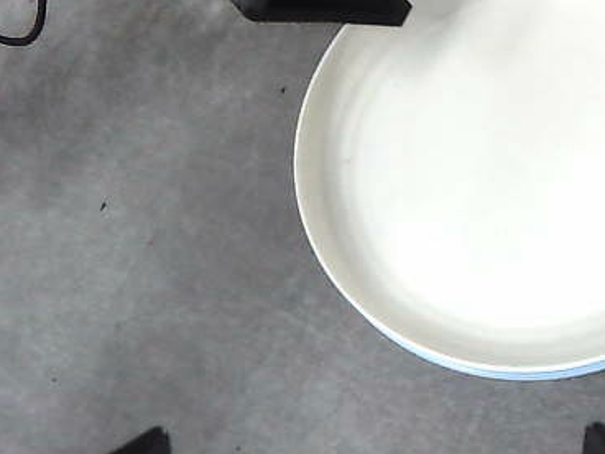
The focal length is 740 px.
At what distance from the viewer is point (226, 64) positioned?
17.13 inches

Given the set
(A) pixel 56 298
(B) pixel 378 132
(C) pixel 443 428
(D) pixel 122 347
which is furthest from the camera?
(A) pixel 56 298

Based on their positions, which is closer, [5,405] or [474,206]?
[474,206]

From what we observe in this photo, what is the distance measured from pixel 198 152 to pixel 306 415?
0.162 m

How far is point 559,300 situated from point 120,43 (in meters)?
0.312

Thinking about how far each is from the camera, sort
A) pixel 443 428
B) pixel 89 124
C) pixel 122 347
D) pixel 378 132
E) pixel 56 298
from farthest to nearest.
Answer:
pixel 89 124
pixel 56 298
pixel 122 347
pixel 378 132
pixel 443 428

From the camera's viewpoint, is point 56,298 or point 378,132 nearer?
point 378,132

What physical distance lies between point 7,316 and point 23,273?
2.6 cm

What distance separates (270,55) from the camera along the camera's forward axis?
42.4cm

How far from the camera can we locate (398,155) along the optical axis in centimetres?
36.1

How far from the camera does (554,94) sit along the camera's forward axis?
13.46 inches

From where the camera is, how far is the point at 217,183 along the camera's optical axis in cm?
40.8

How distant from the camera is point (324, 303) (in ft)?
1.174

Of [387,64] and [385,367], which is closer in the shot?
[385,367]

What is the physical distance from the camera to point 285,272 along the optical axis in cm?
37.3

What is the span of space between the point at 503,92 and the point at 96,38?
26.9 cm

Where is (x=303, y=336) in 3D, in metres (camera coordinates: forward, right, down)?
(0.356, 0.000, 0.053)

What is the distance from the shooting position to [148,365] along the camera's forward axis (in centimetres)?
38.4

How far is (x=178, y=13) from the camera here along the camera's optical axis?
0.465 metres

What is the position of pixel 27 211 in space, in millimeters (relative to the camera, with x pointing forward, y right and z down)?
(458, -161, -8)

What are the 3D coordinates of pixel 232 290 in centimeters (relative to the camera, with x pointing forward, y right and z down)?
(38.1, -3.5, 3.2)

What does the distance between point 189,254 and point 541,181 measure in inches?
7.27

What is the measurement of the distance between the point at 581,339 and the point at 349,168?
0.460ft
